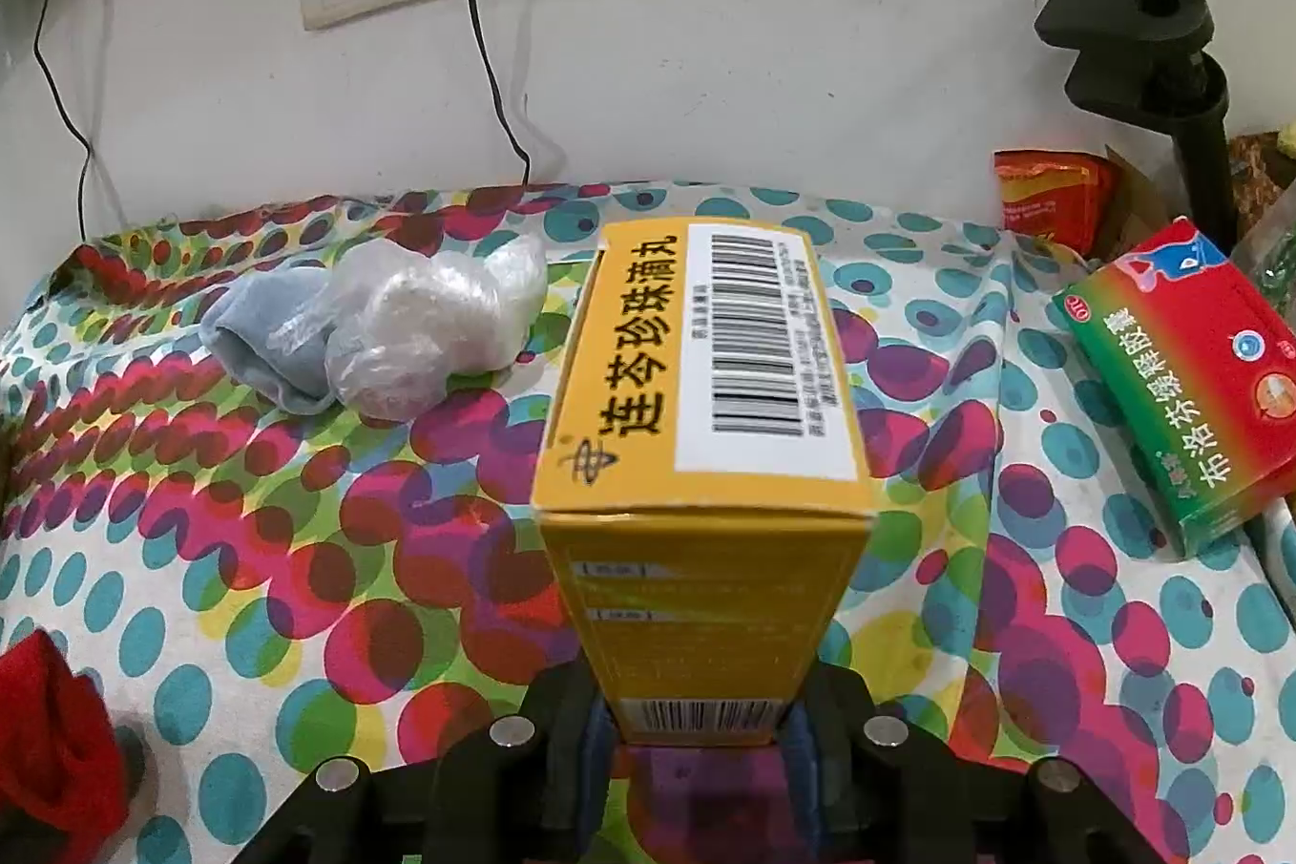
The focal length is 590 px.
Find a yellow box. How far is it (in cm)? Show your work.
Position in the image: (704, 500)
Edge pixels: (534, 481), (867, 481)
Span in the image = 867 - 534 = 333 px
Real span ≈ 2.9 cm
Depth = focal length * real span / span in the image = 590 * 2.9 / 333 = 5.1 cm
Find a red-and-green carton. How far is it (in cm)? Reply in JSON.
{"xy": [1165, 363], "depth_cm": 14.5}
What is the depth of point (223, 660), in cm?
11.7
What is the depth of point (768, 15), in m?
0.203
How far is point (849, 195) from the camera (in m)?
0.269
